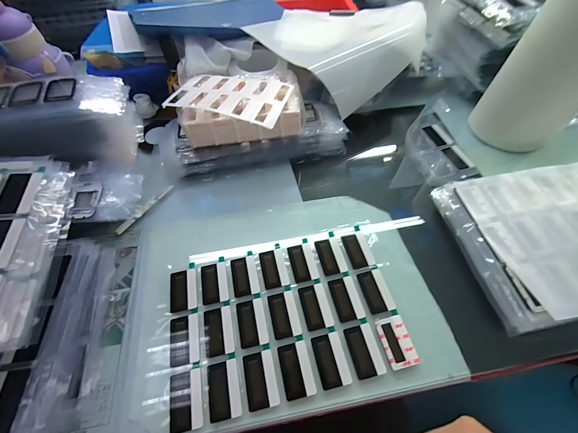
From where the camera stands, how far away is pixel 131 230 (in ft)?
1.321

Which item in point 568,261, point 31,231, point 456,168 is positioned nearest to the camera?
point 31,231

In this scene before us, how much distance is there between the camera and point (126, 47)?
0.472m

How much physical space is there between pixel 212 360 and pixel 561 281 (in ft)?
1.382

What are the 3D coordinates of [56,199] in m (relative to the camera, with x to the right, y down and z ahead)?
(-0.274, -0.020, 0.305)

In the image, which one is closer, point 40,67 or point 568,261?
point 568,261

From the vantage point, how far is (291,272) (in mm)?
355

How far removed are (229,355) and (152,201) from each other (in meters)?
0.268

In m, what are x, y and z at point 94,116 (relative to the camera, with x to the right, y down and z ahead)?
(-0.274, -0.141, 0.365)

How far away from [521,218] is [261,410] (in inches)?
16.01

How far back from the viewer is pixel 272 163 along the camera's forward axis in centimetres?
46.1

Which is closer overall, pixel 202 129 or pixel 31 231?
pixel 31 231

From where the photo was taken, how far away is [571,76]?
0.382 metres

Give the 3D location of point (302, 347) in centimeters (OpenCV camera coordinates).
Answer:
(1.6, 15.5, 30.5)

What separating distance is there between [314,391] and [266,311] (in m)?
0.101

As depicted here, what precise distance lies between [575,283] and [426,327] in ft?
0.584

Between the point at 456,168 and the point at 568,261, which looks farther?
the point at 456,168

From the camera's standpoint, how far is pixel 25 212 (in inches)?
11.22

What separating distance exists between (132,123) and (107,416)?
391mm

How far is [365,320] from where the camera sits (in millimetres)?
320

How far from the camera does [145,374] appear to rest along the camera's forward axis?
0.971 feet

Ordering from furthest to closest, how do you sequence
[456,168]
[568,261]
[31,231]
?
[456,168] → [568,261] → [31,231]

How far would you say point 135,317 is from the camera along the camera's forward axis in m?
0.330
